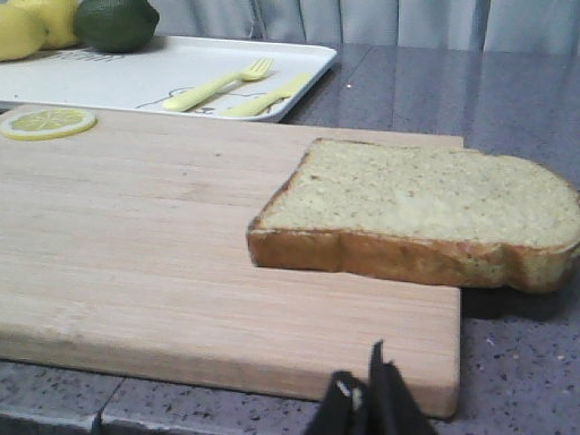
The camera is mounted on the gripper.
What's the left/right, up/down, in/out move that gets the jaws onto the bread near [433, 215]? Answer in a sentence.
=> Travel 3.0 centimetres to the right, 0.2 centimetres up and 14.0 centimetres forward.
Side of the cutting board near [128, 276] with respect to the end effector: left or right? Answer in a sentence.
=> The answer is left.
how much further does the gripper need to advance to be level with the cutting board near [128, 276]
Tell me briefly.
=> 11.7 centimetres in the pointing direction.
